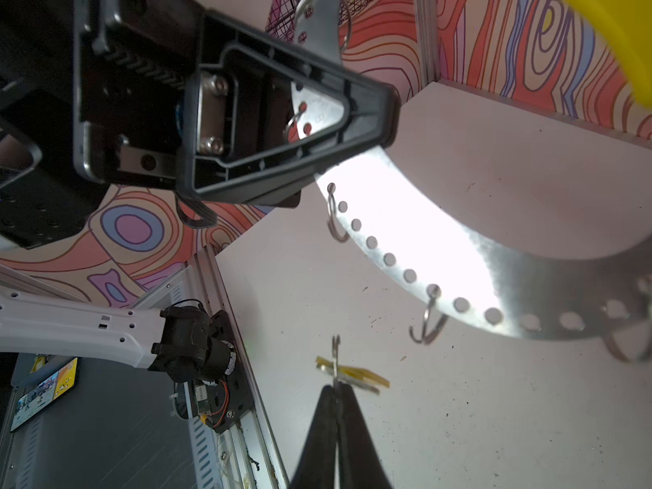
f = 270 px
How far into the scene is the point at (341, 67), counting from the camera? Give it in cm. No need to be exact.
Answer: Approx. 9 cm
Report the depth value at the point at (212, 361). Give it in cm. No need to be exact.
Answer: Approx. 44 cm
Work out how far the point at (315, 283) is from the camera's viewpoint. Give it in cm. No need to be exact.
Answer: Approx. 52 cm
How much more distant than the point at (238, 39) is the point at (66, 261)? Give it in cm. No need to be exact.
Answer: Approx. 47 cm
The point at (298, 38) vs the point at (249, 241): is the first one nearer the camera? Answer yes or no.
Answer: Yes
